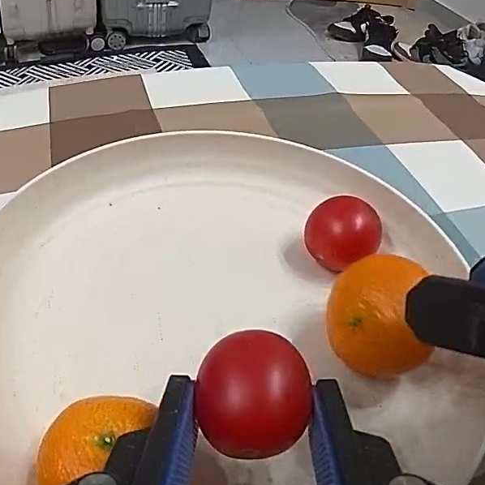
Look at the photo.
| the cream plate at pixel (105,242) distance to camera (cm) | 25.2 |
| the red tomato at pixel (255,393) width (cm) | 2.8 |
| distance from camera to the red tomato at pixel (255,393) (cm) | 11.4 |
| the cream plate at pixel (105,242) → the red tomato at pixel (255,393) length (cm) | 16.4 |
